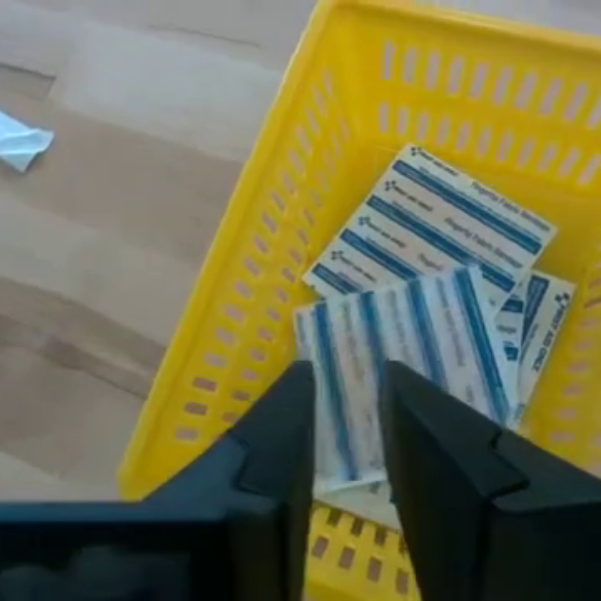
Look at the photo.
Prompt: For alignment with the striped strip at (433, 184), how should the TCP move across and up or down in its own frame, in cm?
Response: The gripper should go 3.3 cm to the right and 2.6 cm up.

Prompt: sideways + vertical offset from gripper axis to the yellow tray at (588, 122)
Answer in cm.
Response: The sideways and vertical offset from the gripper's axis to the yellow tray at (588, 122) is 7.3 cm to the right and 4.8 cm up.

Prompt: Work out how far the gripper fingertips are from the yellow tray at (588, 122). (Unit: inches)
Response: Something like 4.5 in.

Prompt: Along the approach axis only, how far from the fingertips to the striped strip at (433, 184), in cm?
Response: The striped strip at (433, 184): 9.7 cm.

